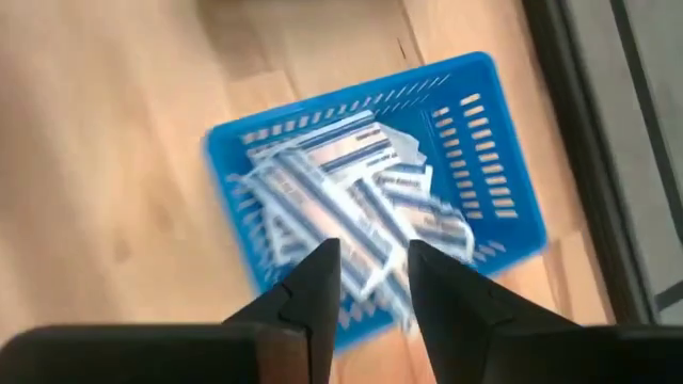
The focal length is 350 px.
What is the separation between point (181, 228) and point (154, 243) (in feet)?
0.055

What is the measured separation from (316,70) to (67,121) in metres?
0.140

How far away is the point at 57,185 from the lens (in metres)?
0.180

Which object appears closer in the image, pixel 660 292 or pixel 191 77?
pixel 191 77

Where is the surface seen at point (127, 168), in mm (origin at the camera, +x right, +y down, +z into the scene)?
(-118, -14, 189)

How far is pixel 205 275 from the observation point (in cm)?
20.3

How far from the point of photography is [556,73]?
261 millimetres

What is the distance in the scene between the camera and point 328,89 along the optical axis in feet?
0.724

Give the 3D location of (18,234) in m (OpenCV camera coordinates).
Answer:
(-0.169, 0.022, 0.180)

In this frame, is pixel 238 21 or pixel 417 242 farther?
pixel 238 21

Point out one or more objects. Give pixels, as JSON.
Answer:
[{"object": "blue tray", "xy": [363, 203]}]

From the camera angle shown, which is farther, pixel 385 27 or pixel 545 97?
pixel 545 97

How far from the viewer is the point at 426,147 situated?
0.772 ft

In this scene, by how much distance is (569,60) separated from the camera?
0.838 ft

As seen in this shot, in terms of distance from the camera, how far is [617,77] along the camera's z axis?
11.42 inches

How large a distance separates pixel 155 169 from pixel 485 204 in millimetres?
197

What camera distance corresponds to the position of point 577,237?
10.54 inches

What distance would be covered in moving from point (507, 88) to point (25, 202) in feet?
1.017
